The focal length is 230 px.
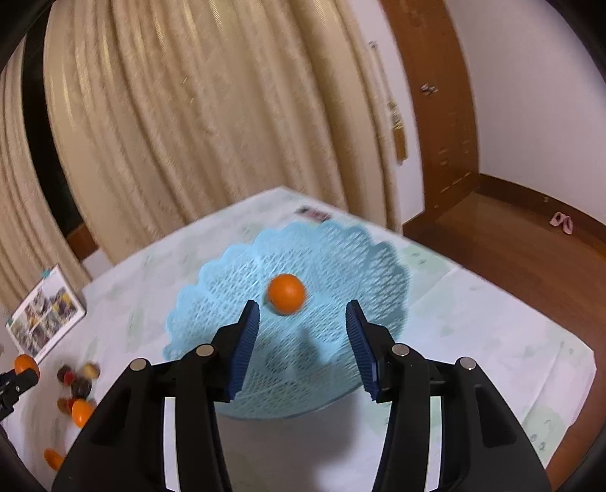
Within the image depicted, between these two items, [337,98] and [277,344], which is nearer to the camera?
[277,344]

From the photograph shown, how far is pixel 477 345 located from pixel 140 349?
36.6 cm

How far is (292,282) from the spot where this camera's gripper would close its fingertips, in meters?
0.080

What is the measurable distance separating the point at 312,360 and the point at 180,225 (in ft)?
2.437

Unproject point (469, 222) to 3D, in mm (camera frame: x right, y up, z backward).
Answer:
(1261, 192, -1398)

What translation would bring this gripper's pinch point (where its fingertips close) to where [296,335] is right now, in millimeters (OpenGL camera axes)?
(-5, -42, -69)

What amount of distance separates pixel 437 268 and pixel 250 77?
0.782 m

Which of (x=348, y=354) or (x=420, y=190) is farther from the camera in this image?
(x=420, y=190)

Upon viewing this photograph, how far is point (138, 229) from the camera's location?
2.057 feet

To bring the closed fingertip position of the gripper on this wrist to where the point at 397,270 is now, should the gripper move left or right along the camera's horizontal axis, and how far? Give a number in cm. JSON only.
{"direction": "right", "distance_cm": 7.4}

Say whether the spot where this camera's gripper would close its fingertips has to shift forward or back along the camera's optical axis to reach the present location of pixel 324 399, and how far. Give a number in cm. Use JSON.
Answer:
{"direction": "back", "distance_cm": 2.2}

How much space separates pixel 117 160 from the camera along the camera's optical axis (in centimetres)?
47.5

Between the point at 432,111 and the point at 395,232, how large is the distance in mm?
889

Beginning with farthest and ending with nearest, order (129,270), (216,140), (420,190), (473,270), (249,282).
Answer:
(420,190) → (473,270) → (216,140) → (129,270) → (249,282)

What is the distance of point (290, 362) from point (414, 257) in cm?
17.3

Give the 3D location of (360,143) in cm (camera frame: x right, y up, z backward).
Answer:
(22.7, 39.7, -80.4)

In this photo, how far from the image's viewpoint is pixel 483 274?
1007mm

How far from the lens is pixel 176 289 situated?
0.329 metres

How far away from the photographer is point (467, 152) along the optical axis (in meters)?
1.450

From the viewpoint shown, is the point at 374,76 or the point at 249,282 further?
the point at 374,76

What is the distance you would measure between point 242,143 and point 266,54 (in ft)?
1.109

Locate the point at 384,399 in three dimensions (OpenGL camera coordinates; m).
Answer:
(0.029, -0.052, -0.064)

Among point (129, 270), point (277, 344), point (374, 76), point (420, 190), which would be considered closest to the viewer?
point (277, 344)

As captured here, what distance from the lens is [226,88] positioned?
0.625 m

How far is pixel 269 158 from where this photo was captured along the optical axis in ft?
2.593

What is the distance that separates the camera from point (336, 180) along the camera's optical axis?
859 mm

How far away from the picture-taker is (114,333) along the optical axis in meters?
0.269
